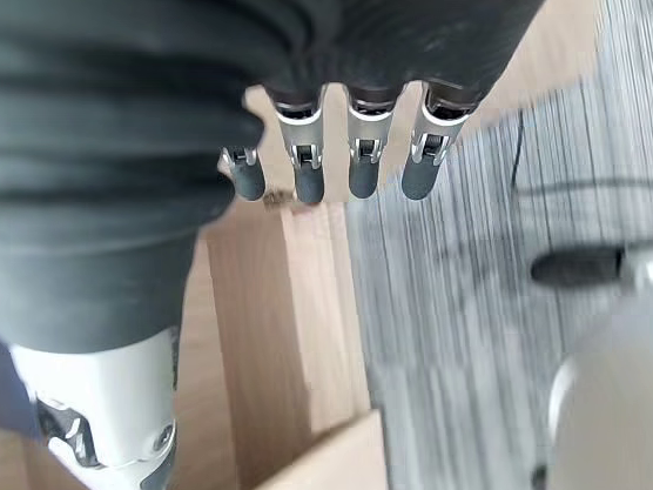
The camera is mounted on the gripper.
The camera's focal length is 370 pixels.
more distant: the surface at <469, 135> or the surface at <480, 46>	the surface at <469, 135>
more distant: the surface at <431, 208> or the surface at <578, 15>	the surface at <431, 208>
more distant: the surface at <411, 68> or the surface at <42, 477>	the surface at <42, 477>
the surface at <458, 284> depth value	659 mm
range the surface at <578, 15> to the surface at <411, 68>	433 mm
